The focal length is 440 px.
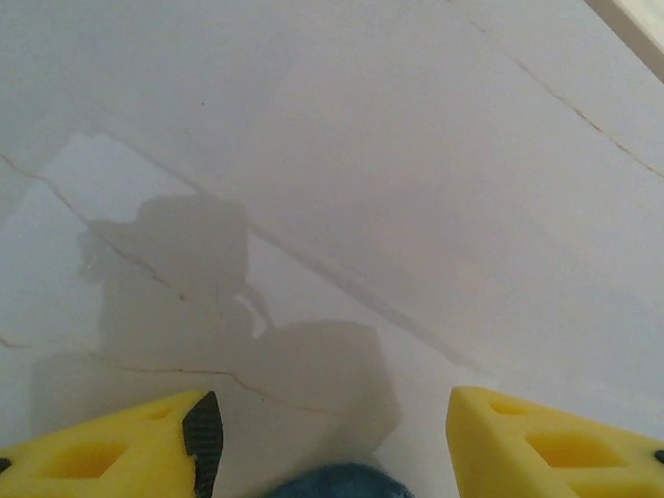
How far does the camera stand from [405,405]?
11.0 cm

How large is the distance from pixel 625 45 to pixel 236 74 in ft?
0.393

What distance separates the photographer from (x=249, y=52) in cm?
9.7

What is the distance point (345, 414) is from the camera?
0.344ft

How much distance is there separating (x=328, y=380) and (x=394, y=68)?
0.077 meters

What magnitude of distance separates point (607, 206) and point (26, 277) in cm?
15.0

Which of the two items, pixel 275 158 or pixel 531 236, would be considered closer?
pixel 275 158

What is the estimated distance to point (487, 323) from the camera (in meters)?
0.118

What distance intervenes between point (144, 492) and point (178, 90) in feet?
0.245

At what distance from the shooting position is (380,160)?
0.108 m

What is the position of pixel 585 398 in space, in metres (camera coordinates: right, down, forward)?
(0.074, 0.044, 0.130)

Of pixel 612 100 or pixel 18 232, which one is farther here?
pixel 612 100

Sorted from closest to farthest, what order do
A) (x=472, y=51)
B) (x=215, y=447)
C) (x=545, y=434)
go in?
(x=545, y=434), (x=215, y=447), (x=472, y=51)

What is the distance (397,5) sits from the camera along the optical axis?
10.9 cm

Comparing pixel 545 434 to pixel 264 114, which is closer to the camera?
pixel 545 434

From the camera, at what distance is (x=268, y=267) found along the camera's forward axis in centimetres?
9.9

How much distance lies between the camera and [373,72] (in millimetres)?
107

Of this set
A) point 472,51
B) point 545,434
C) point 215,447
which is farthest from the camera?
point 472,51

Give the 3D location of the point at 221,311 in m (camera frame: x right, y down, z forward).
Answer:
(-0.024, 0.013, 0.095)

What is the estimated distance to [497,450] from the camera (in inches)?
2.69

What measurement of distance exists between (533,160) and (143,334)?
0.357 ft

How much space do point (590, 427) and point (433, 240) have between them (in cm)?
5.4

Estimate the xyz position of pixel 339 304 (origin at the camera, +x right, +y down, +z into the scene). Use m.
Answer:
(0.002, 0.013, 0.104)
